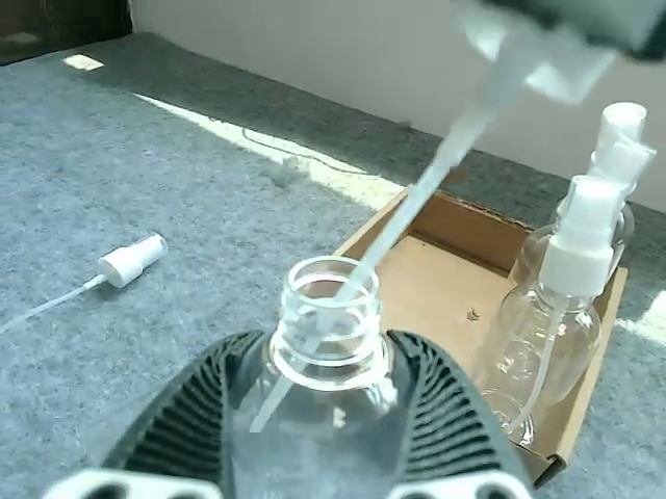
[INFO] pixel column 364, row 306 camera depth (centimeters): 9.9
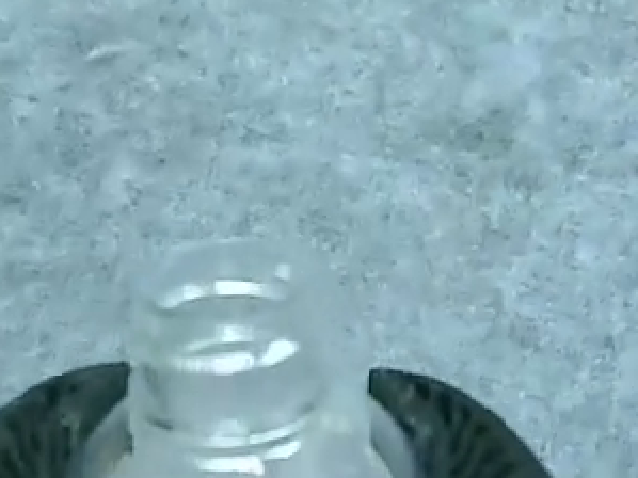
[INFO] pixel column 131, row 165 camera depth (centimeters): 20.6
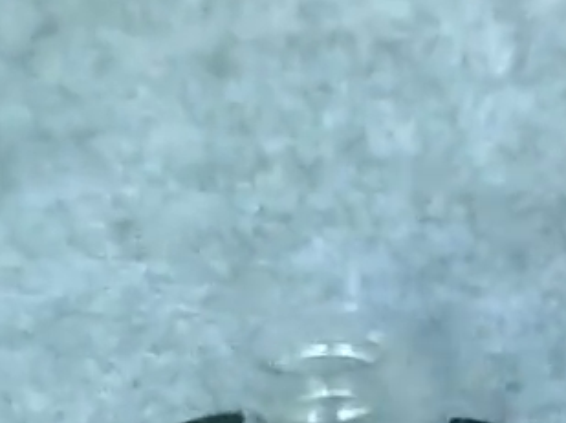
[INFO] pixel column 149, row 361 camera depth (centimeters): 13.0
